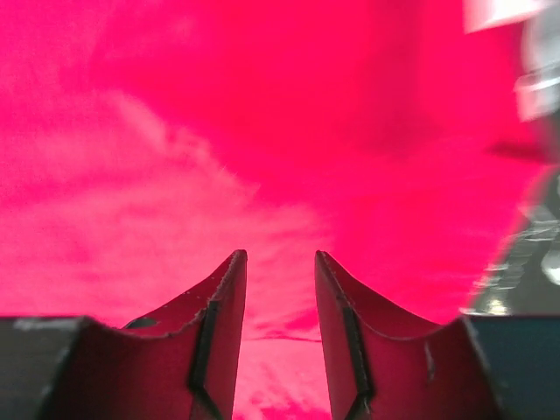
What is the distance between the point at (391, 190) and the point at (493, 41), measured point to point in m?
0.085
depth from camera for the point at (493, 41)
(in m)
0.156
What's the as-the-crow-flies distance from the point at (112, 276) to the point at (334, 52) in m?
0.224
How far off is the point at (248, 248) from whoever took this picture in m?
0.230
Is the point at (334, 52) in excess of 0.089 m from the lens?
Yes.
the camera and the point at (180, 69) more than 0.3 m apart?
No.
